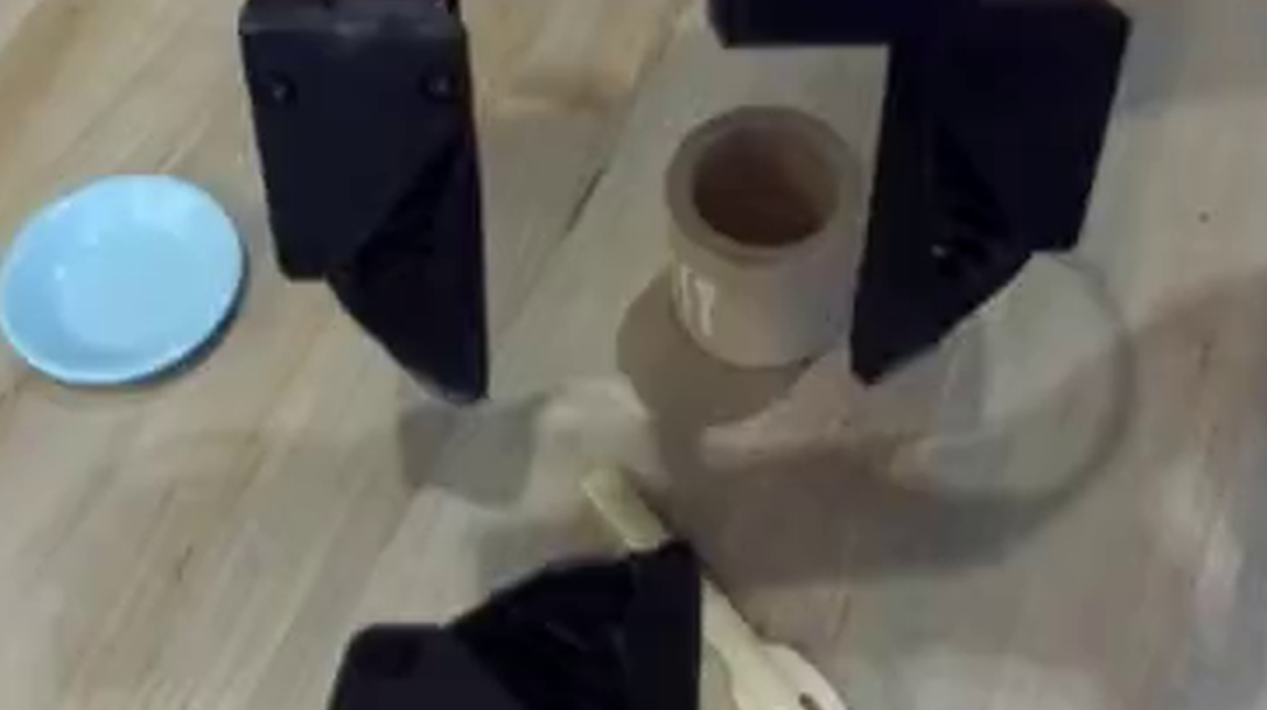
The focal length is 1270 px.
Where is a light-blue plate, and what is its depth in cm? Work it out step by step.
Position in the image: (127, 271)
Edges: (5, 338), (234, 224)
Apparent size = √((234 − 5)² + (338 − 224)²) = 256 px
Actual size ≈ 7.9 cm
Depth = focal length × actual size / apparent size = 1270 × 7.9 / 256 = 39.2 cm
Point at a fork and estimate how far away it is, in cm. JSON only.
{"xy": [789, 701], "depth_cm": 36.1}
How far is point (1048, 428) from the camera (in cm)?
39.7
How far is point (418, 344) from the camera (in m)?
0.287
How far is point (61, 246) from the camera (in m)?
0.425
